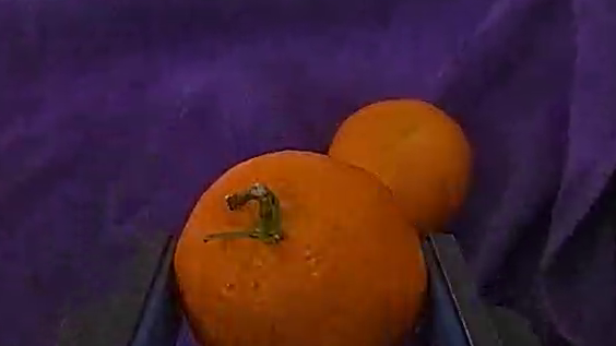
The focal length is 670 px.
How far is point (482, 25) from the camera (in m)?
0.226
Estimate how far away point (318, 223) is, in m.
0.100
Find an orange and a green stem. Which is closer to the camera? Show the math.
Orange: pixel (404, 143), depth ≈ 17.4 cm
Green stem: pixel (259, 197), depth ≈ 10.2 cm
Comparison: 10.2 < 17.4
Closer: green stem
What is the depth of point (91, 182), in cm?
22.5
